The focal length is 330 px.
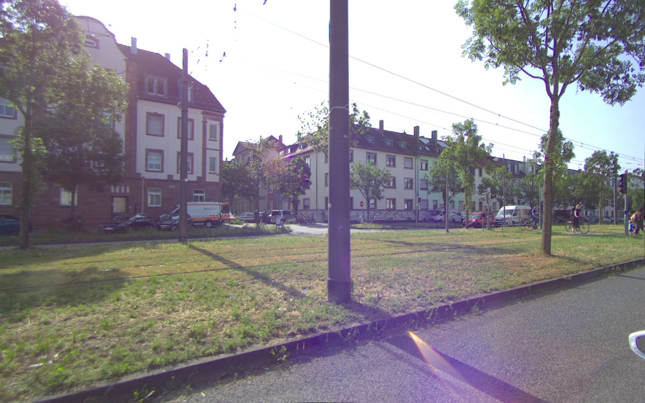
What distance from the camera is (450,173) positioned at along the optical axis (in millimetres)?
40544

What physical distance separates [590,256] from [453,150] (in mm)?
17305

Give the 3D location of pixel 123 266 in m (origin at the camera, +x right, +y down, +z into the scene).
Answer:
(-4.82, 1.43, 7.90)

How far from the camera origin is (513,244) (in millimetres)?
12390

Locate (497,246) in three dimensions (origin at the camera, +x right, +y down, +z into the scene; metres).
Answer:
(6.14, 1.47, 11.80)

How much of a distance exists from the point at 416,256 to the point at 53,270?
868 centimetres

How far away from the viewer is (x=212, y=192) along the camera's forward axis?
116 ft

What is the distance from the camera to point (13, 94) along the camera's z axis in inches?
423

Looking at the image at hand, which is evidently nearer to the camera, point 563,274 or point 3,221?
point 563,274

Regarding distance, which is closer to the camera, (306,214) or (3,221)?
(3,221)

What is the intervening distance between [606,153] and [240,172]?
43.3 meters

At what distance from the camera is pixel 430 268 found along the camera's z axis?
7254 millimetres

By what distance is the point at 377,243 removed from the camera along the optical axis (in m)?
12.7

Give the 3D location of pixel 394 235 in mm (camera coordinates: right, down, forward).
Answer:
(3655, 1582, 17260)

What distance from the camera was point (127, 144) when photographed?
3085 cm

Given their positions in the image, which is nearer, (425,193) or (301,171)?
(301,171)

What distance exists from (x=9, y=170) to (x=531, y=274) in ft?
118

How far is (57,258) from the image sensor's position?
29.6 ft

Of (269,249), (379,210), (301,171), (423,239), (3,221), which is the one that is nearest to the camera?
(269,249)

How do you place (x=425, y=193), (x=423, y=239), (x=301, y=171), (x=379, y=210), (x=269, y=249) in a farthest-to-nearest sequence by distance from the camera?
(x=425, y=193) > (x=379, y=210) > (x=301, y=171) > (x=423, y=239) > (x=269, y=249)

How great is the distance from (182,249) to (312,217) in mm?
31084

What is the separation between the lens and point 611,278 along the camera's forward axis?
278 inches

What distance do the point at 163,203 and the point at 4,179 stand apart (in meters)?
11.7
